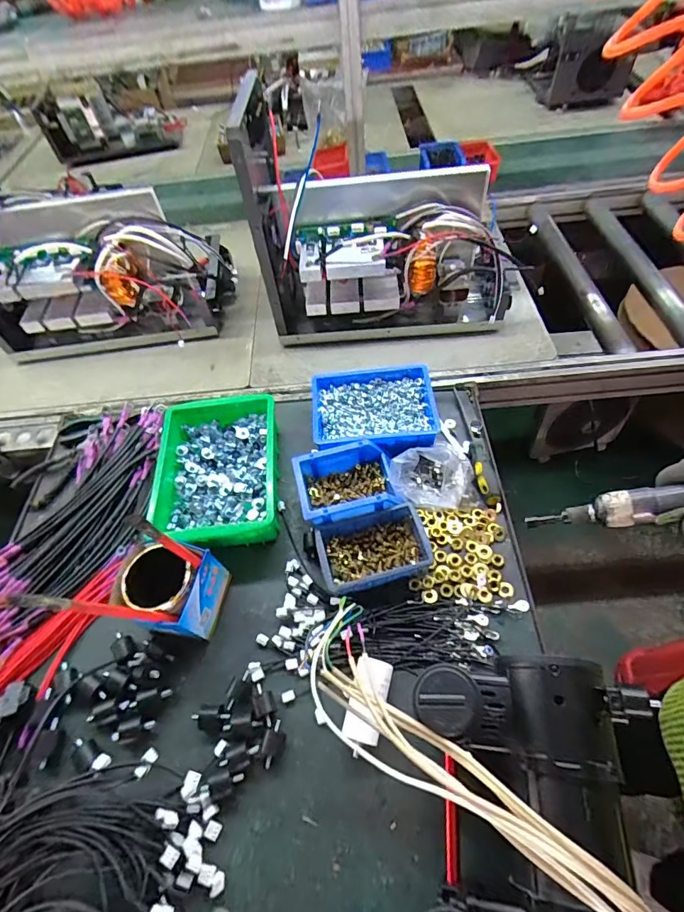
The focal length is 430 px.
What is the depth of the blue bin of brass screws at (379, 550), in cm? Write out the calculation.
Edges: (319, 566), (426, 536)
True span ~ 15.3 cm
Span in the image = sqrt((426 - 319)**2 + (566 - 536)**2) = 111 px
Distance = focal length * true span / span in the image = 430 * 15.3 / 111 = 59.3 cm
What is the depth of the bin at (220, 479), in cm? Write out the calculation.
Edges: (214, 398), (213, 547)
True span ~ 23.8 cm
Span in the image = sqrt((214 - 213)**2 + (547 - 398)**2) = 149 px
Distance = focal length * true span / span in the image = 430 * 23.8 / 149 = 68.7 cm
